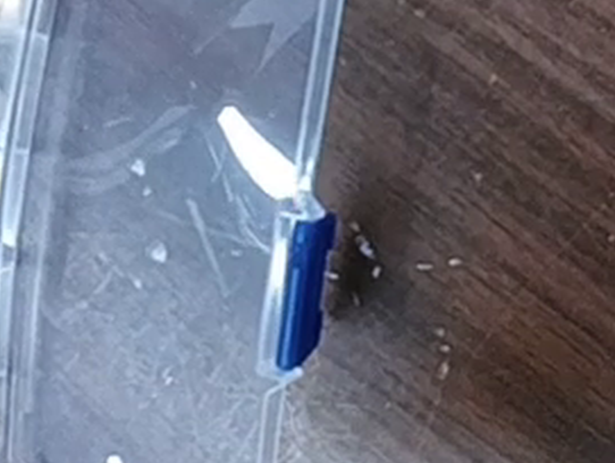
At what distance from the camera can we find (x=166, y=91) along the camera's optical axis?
15.3 cm

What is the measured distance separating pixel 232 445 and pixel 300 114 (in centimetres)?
6.9

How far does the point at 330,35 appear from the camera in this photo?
0.477 ft

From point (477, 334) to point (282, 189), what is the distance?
4.7cm

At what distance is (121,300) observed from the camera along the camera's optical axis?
0.158 m

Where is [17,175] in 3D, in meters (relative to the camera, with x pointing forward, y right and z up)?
(0.159, -0.063, 0.011)

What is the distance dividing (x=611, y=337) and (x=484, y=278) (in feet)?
0.090

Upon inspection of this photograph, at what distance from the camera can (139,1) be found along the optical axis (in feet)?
0.502

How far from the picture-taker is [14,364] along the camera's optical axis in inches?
6.43

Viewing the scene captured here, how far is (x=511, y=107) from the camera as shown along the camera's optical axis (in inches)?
5.51

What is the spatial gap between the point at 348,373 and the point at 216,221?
0.039 m

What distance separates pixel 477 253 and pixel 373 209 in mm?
21

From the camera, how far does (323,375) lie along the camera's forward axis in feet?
0.495

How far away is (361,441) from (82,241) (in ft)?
0.231

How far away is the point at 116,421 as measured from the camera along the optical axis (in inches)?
6.33

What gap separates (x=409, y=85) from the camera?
0.144 metres

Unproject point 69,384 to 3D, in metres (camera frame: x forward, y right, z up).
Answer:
(0.162, -0.052, -0.034)

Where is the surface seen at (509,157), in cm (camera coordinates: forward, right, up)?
(14.1, 3.8, 1.4)

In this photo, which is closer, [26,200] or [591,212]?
[591,212]
